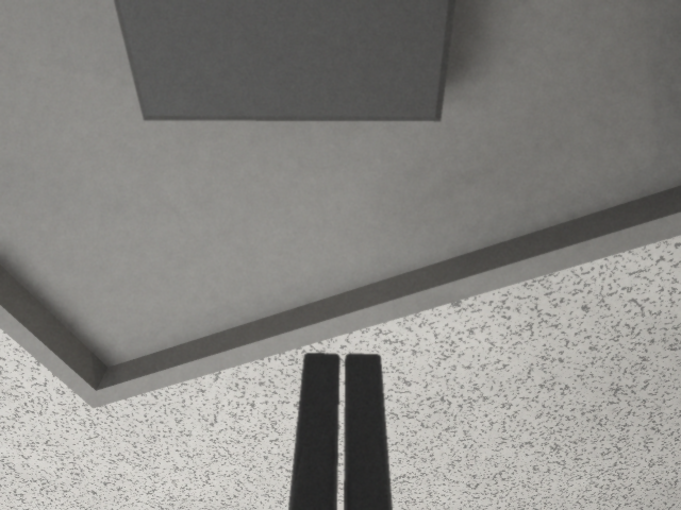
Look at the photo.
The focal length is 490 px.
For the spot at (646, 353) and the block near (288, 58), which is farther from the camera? the spot at (646, 353)
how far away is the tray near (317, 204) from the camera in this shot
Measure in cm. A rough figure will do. roughly 12 centimetres
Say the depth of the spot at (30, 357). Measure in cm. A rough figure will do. roughly 16 centimetres
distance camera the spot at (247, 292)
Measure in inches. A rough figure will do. roughly 5 inches
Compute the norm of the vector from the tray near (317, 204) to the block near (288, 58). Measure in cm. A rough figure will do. roughly 4 centimetres
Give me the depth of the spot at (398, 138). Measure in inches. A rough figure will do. roughly 4 inches
